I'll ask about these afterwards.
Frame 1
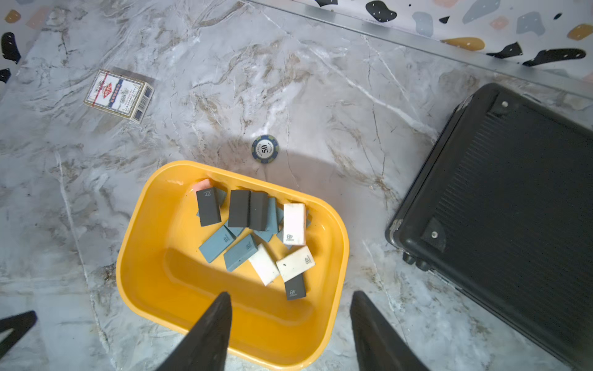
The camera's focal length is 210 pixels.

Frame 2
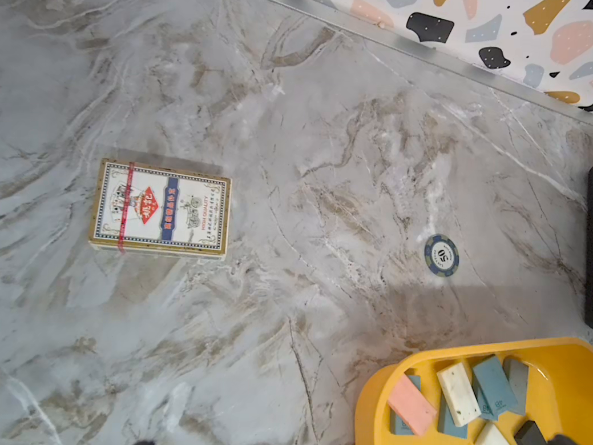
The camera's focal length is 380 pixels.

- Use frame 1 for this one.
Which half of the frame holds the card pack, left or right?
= left
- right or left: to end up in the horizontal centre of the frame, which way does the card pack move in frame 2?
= right
